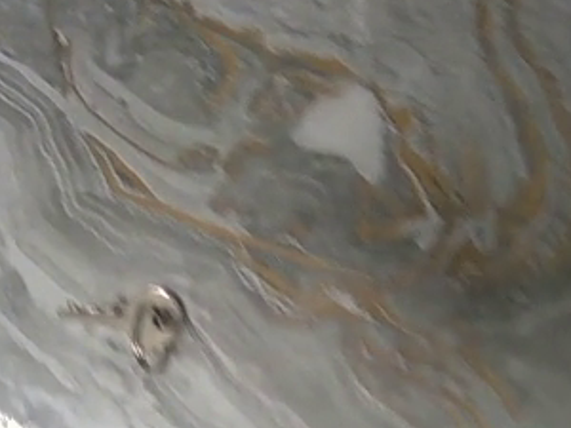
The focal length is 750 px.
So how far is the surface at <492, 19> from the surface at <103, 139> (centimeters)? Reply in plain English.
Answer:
Looks like 9 cm.
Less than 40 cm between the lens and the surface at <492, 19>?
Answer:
yes
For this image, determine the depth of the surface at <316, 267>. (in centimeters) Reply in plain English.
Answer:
Somewhere near 16 cm.
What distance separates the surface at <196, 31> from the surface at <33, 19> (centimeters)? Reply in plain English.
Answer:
Around 4 cm, point to point.
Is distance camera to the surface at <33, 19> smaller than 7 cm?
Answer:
no
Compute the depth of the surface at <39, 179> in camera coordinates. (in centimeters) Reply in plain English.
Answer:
Its depth is about 18 cm.
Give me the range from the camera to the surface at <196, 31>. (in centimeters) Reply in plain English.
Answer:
Around 17 cm.
